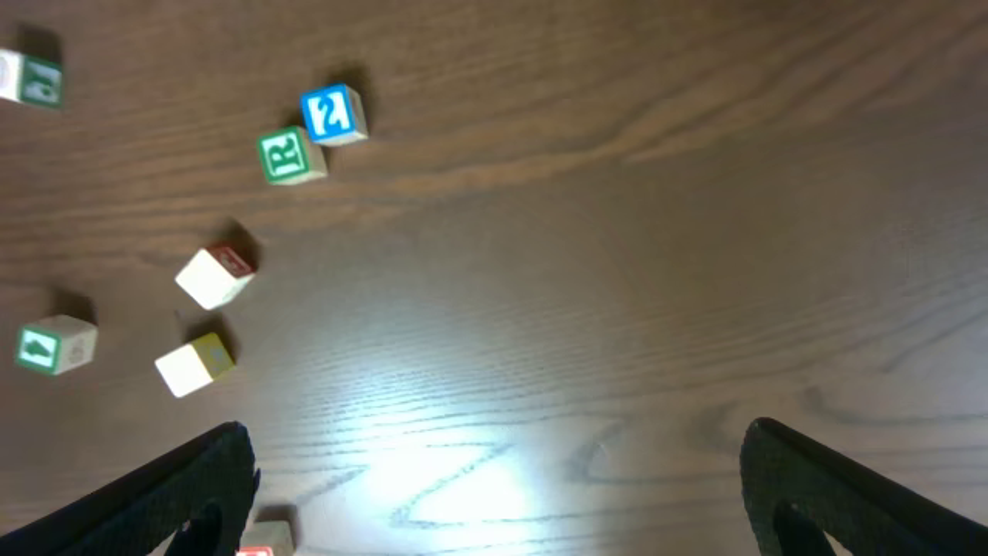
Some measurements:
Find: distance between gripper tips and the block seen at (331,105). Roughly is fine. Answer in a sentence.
Measured from the fingertips, the block seen at (331,105) is 272 mm away.
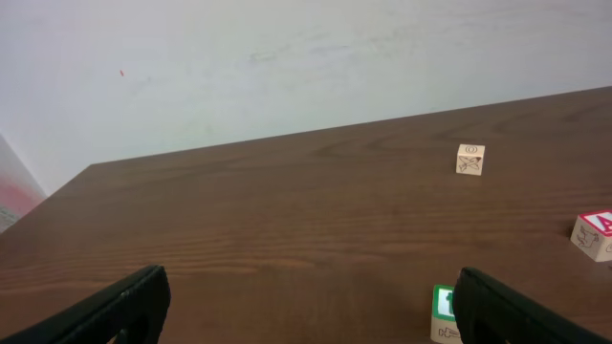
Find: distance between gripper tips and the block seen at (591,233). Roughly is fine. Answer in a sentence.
Measured from the fingertips, the block seen at (591,233) is 303 mm away.
